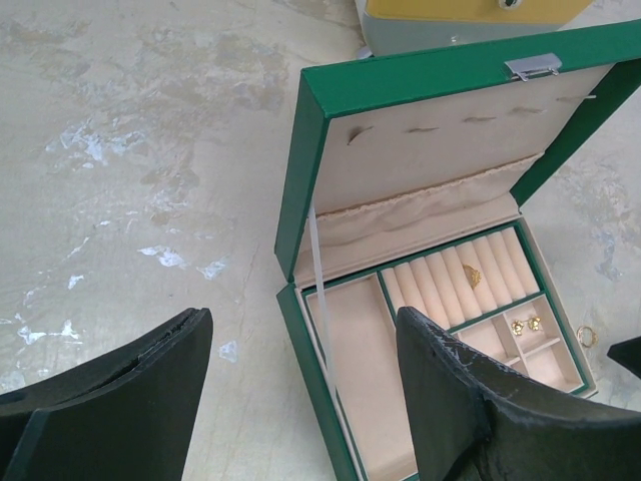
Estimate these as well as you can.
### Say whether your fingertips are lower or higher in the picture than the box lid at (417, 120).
Lower

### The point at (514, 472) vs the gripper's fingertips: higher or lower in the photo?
Lower

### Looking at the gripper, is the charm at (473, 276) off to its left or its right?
Right

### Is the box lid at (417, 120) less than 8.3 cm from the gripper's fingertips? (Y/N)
N

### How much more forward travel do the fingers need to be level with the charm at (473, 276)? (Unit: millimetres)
Approx. 143 mm

